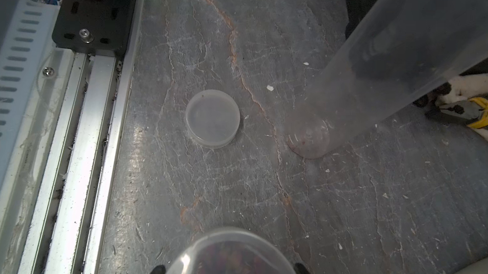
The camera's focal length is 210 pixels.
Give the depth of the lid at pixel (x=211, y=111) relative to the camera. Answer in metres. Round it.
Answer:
0.21 metres
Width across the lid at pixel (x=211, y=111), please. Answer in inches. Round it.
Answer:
2 inches
